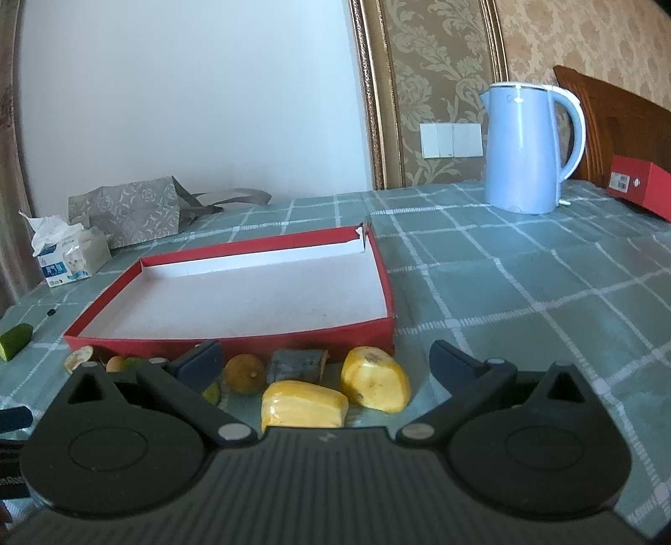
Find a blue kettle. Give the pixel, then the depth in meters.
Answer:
[530,146], 0.426 meters

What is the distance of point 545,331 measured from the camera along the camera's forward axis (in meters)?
0.212

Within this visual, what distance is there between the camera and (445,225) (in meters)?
0.445

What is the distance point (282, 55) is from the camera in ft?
2.279

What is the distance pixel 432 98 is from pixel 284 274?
613mm

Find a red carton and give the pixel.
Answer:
[641,183]

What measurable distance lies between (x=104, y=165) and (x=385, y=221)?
0.896 metres

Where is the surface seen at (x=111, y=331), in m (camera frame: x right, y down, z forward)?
(-0.243, 0.074, 0.289)

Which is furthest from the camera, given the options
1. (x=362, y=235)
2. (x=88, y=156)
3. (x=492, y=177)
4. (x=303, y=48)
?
(x=88, y=156)

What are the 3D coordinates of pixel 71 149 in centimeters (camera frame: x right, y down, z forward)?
(-87.2, -39.7, 74.7)

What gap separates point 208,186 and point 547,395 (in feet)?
2.977

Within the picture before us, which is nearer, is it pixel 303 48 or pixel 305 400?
pixel 305 400

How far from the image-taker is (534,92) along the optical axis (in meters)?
0.382

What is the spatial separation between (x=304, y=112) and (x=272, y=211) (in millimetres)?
330

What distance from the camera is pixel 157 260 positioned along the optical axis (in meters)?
0.395

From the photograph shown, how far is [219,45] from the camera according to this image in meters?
0.670

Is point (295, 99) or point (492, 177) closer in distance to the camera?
point (492, 177)

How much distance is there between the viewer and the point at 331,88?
73.9 cm

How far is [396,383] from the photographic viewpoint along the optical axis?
16.9 cm
